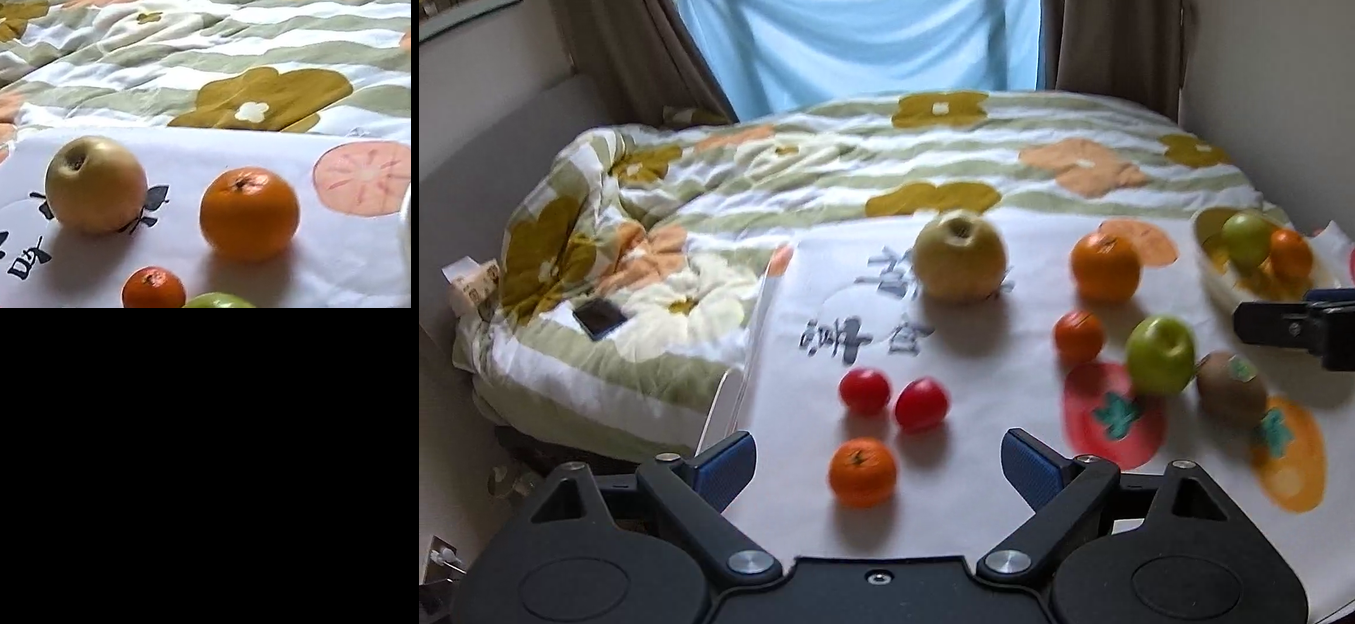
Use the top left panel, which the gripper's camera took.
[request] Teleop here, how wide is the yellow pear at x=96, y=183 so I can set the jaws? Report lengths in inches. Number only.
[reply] 2.8
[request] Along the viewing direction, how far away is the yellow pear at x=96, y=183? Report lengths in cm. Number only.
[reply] 33.4
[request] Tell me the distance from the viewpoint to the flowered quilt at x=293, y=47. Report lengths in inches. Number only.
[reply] 34.7
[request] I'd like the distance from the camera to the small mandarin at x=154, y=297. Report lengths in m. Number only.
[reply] 0.282
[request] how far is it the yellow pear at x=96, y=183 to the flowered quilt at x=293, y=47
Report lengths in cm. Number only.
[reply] 63.4
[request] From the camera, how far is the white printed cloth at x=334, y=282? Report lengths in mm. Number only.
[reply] 293
